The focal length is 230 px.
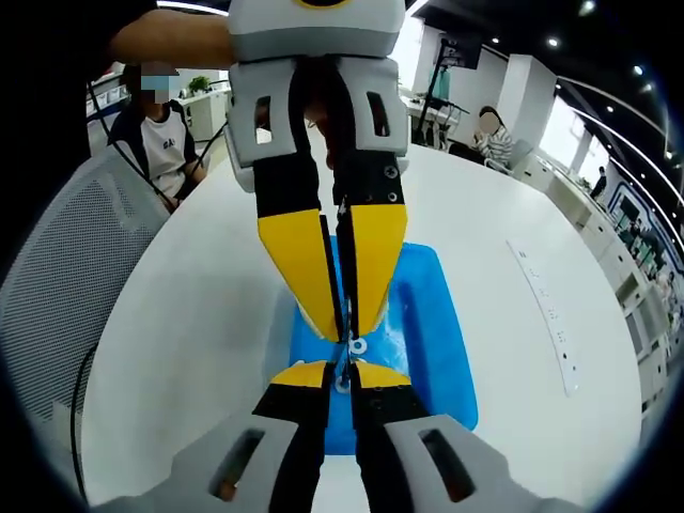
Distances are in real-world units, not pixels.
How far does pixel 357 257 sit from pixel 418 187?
0.39 meters

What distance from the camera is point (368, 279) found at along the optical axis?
75mm

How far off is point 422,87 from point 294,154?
4346mm

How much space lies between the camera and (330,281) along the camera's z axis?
0.07 meters

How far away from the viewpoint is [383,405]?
0.07m

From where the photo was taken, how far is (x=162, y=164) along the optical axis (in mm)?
539

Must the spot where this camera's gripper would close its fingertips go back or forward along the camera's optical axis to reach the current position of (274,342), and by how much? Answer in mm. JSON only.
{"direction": "forward", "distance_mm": 52}

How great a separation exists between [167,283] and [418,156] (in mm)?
625

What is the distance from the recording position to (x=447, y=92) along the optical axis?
1218 mm

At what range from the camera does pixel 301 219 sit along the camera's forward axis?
0.07 metres

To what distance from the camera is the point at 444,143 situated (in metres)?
1.94

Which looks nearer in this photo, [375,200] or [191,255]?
[375,200]

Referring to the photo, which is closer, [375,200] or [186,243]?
[375,200]

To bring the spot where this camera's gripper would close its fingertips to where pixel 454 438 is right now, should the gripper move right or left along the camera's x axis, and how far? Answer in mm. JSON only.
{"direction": "right", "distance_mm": 28}

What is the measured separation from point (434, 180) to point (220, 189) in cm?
43.5

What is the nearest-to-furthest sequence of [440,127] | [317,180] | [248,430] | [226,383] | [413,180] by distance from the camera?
[248,430], [317,180], [226,383], [413,180], [440,127]

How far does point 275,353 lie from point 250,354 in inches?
0.85

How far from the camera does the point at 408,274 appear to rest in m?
0.23

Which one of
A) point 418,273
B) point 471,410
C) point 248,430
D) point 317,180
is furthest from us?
point 418,273

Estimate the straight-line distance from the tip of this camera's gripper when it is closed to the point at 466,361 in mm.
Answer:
82

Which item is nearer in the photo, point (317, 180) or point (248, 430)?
point (248, 430)

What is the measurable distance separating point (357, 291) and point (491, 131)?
7.641 ft

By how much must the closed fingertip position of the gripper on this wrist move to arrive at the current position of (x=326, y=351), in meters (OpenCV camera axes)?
(-0.018, 0.013, 0.051)

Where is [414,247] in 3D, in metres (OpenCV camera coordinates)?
(0.067, -0.013, 0.207)

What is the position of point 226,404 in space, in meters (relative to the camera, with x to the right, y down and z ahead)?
(-0.092, 0.112, 0.132)

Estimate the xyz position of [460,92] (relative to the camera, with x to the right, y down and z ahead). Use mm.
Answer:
(2085, -3023, 2803)

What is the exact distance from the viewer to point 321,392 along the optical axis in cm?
7.5
